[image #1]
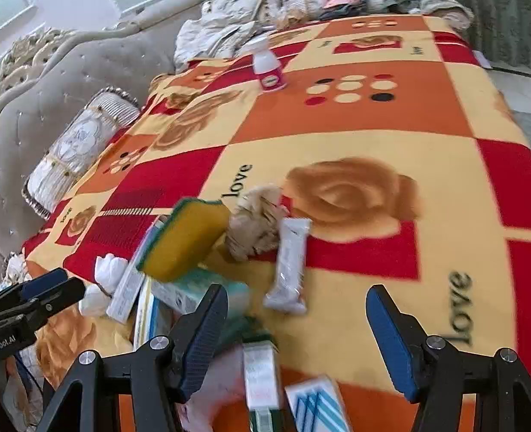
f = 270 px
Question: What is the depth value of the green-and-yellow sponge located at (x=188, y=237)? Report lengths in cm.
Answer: 17.3 centimetres from the camera.

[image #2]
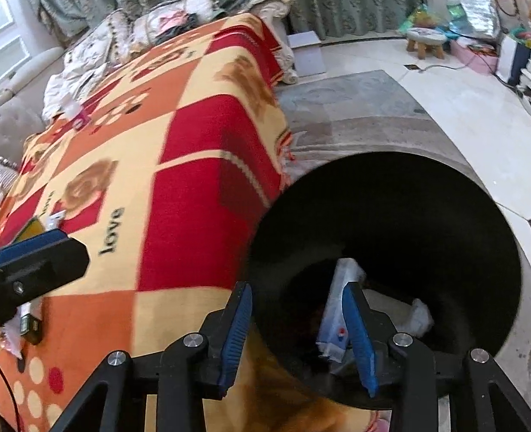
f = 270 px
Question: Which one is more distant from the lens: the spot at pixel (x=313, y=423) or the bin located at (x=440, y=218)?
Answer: The bin located at (x=440, y=218), I'd say.

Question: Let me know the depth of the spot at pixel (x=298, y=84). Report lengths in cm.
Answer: It's roughly 130.3 centimetres from the lens.

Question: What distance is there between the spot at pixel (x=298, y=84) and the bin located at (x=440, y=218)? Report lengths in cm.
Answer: It comes to 130.9 centimetres.

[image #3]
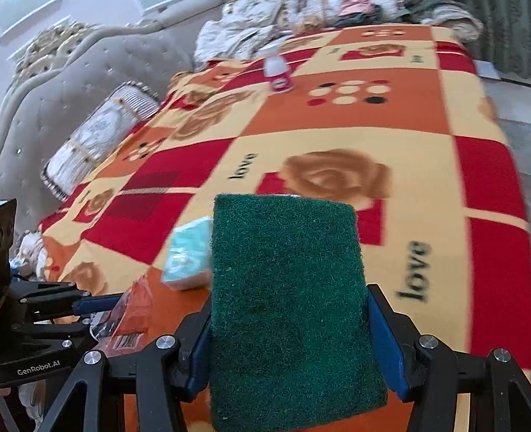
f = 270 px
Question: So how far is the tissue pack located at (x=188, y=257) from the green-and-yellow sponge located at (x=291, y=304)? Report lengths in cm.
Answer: The distance is about 18.6 centimetres.

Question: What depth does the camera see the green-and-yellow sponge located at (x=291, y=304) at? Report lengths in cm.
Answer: Roughly 9.7 centimetres from the viewpoint.

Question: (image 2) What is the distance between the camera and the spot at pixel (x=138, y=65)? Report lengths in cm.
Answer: Its depth is about 75.7 centimetres.

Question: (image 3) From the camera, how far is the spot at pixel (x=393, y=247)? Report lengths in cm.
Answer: Looks like 21.1 centimetres.

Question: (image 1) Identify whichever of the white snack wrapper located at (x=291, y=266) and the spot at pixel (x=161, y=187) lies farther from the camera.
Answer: I'd go with the spot at pixel (x=161, y=187).

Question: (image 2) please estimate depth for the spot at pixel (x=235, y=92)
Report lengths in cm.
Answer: It's about 35.7 centimetres away.

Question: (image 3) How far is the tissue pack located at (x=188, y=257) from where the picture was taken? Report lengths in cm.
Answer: It's roughly 26.1 centimetres from the lens.

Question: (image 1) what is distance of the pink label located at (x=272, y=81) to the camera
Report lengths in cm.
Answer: It's 45.3 centimetres away.

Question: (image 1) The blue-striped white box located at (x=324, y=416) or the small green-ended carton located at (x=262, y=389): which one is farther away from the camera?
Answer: The more distant is the small green-ended carton.

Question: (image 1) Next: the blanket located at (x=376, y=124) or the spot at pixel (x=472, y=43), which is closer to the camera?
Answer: The blanket located at (x=376, y=124) sits closer.

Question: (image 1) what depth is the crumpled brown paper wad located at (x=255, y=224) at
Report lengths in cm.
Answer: Approximately 21.7 centimetres.

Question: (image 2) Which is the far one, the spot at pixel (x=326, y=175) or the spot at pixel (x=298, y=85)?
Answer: Farther: the spot at pixel (x=298, y=85)

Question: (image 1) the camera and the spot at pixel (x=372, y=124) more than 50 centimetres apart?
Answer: No

